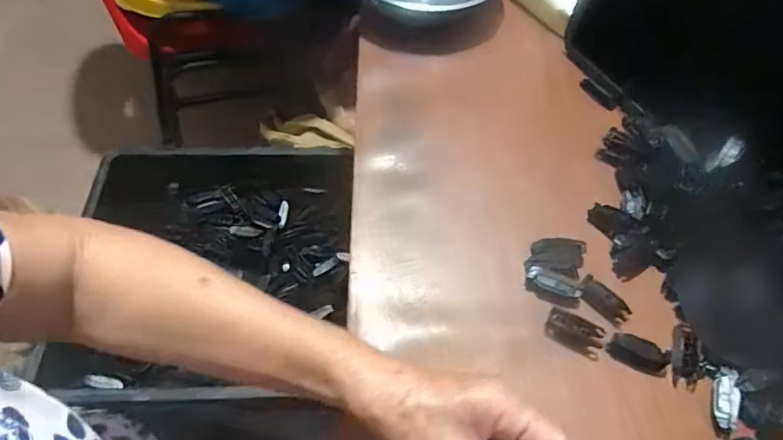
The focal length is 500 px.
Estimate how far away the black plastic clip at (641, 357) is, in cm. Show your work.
Opposite edges: (608, 340), (667, 367)
Actual size ≈ 5.3 cm
Size in pixels = sqrt((667 - 608)^2 + (367 - 340)^2) = 65 px
Distance = focal length * actual size / size in pixels = 500 * 5.3 / 65 = 40.8 cm
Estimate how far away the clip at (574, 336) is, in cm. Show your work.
Opposite edges: (546, 318), (603, 347)
Actual size ≈ 5.4 cm
Size in pixels = sqrt((603 - 546)^2 + (347 - 318)^2) = 64 px
Distance = focal length * actual size / size in pixels = 500 * 5.4 / 64 = 42.2 cm
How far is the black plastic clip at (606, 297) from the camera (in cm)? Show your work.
Opposite edges: (580, 282), (628, 319)
Actual size ≈ 5.3 cm
Size in pixels = sqrt((628 - 580)^2 + (319 - 282)^2) = 61 px
Distance = focal length * actual size / size in pixels = 500 * 5.3 / 61 = 43.4 cm
